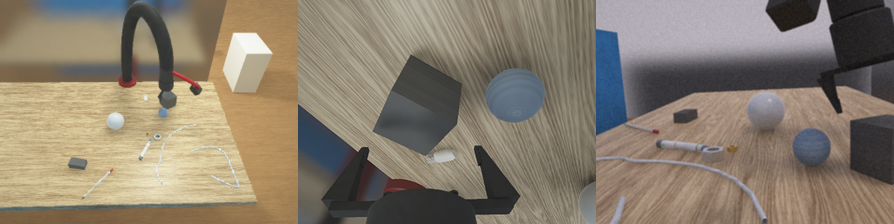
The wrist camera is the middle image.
Question: Looking down the gripper's axis, how far ahead of the tips is the ball at <515, 95> in cm?
Answer: 1.2

Question: The ball at <515, 95>: left or right of the hand?
Answer: right

Question: Left or right: which way must the jaws travel to line up with the plug at <441, 156>?
Answer: right

Question: What's the forward offset of the plug at <441, 156> from the fingertips along the tool axis in cm?
Answer: 5.7

